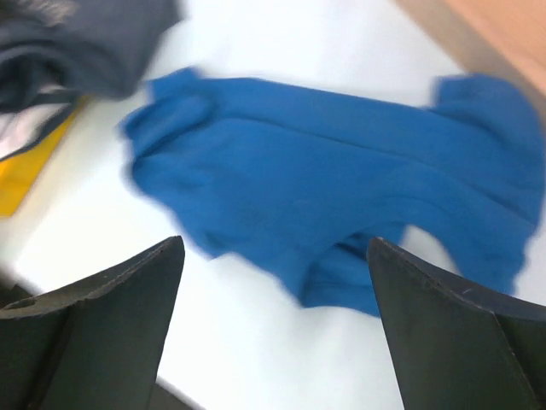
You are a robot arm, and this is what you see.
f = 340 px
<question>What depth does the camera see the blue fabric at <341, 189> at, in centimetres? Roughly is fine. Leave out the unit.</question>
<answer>31</answer>
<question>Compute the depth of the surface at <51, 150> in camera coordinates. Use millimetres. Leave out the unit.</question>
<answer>450</answer>
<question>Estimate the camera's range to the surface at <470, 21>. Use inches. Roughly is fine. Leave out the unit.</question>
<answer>12</answer>
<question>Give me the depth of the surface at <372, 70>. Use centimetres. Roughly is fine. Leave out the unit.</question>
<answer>36</answer>
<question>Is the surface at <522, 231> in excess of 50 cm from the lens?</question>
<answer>no</answer>
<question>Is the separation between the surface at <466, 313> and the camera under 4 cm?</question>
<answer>no</answer>
